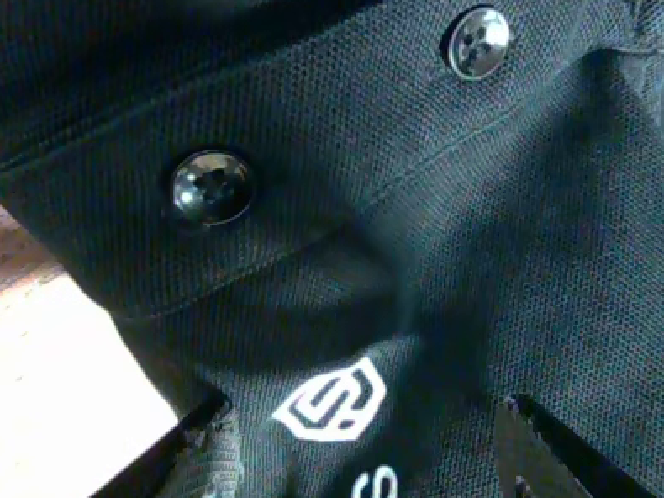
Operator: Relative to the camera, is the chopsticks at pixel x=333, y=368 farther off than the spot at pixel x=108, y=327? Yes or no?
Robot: Not found
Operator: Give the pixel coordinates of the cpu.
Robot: Not in view
